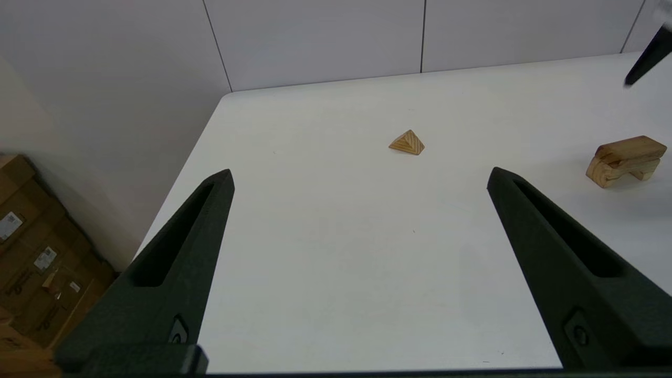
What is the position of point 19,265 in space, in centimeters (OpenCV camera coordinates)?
(-81.6, 18.3, 85.2)

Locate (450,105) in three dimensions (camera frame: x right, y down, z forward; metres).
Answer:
(0.191, -0.154, 0.591)

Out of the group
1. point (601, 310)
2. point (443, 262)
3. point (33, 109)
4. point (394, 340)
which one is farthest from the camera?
point (33, 109)

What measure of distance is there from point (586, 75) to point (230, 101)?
689 millimetres

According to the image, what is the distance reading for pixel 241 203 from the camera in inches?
17.35

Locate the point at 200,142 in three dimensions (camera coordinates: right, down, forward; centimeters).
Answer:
(-23.5, -8.5, 56.5)

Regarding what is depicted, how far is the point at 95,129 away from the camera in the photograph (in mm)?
784

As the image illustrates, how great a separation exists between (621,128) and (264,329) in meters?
0.564

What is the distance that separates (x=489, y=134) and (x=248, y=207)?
1.208ft

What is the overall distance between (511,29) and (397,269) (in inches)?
22.39

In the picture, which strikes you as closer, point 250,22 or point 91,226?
point 250,22

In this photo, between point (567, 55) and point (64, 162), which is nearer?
point (567, 55)

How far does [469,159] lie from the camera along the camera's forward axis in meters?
0.469

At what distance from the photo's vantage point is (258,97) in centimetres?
68.2

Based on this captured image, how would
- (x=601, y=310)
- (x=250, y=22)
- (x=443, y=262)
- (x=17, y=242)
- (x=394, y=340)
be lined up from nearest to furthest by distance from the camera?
(x=601, y=310) < (x=394, y=340) < (x=443, y=262) < (x=250, y=22) < (x=17, y=242)

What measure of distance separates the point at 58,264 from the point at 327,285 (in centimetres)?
102.2

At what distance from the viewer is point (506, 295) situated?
1.026 ft

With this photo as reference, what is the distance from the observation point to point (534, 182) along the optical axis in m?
0.425

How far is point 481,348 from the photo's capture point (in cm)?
27.9

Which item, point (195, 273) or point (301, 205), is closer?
point (195, 273)

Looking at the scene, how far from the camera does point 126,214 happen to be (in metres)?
0.980

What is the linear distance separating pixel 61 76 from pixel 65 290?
0.651 meters

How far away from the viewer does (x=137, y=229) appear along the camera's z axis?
40.25 inches
